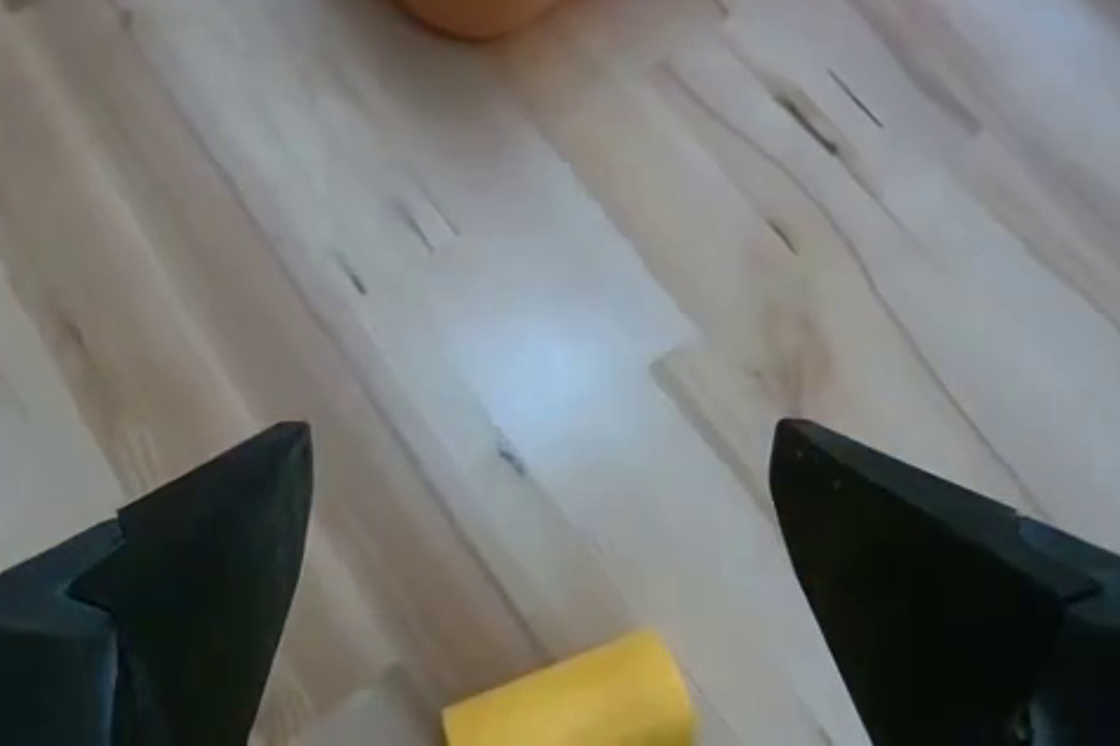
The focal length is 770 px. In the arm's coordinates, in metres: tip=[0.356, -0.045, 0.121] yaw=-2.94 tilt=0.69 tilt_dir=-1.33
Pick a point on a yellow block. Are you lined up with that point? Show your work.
Yellow block: at (570, 695)
Where the gripper would land if lowered straight down: (513, 527)
Gap right in the picture: about 0.013 m
Gap up in the picture: about -0.043 m
Picture right, in the arm's axes = (cos(yaw), sin(yaw)) = (cos(-2.94), sin(-2.94)) = (-0.980, -0.200)
Picture up, in the arm's axes = (-sin(yaw), cos(yaw)) = (0.200, -0.980)
Move = gap right * picture right + gap up * picture up = 0.013 * (-0.980, -0.200) + (-0.043) * (0.200, -0.980) = (-0.021, 0.040) m
New position = tip + move = (0.356, -0.045) + (-0.021, 0.040) = (0.335, -0.005) m
Distance to move = sqrt((-0.021)^2 + 0.040^2) = 0.045 m
Lined up (within 0.02 m)? 0.045 >= 0.02, so no
